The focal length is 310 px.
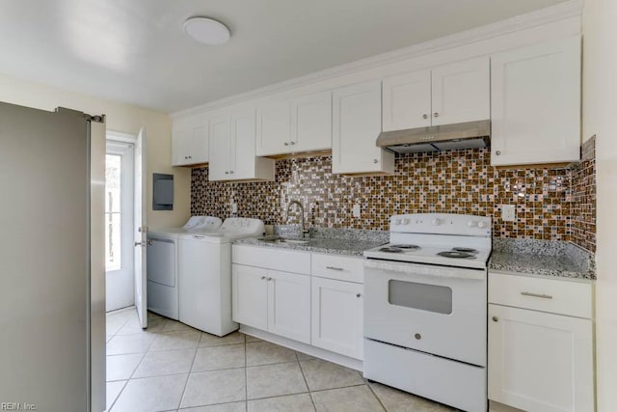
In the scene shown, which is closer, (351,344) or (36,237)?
(36,237)

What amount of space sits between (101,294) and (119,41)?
1.73 meters

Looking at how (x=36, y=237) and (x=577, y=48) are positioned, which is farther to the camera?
(x=577, y=48)

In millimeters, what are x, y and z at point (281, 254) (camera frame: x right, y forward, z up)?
(-218, 2533, -397)

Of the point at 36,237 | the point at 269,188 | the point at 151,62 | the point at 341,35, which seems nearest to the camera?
the point at 36,237

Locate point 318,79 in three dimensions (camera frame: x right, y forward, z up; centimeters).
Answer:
(9, 264, 108)

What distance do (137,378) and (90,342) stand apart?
110 cm

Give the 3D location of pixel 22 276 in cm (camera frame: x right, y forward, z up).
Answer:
(-102, 110, -25)

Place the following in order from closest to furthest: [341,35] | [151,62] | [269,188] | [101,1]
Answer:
[101,1] → [341,35] → [151,62] → [269,188]

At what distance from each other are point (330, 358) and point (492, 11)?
255cm

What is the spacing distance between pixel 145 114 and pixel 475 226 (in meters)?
3.62

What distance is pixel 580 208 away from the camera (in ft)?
5.82

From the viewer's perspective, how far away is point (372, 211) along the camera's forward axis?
2.71 m

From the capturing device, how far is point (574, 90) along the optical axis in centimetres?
174

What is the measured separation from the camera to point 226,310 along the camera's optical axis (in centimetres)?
280

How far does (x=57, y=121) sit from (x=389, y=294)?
6.33 ft

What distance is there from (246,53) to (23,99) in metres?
2.11

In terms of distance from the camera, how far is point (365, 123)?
7.92ft

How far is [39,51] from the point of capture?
224 centimetres

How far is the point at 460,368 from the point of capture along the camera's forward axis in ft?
5.79

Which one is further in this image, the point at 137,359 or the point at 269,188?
the point at 269,188

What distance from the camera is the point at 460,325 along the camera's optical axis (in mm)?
1764

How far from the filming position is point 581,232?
174cm
